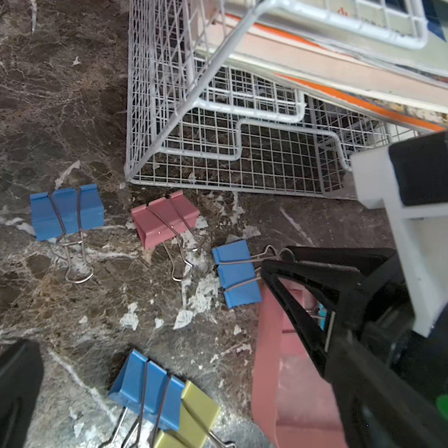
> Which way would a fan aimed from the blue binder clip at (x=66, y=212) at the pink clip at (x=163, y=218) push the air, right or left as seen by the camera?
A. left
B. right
B
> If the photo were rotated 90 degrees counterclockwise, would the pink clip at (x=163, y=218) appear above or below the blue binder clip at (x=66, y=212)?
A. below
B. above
B
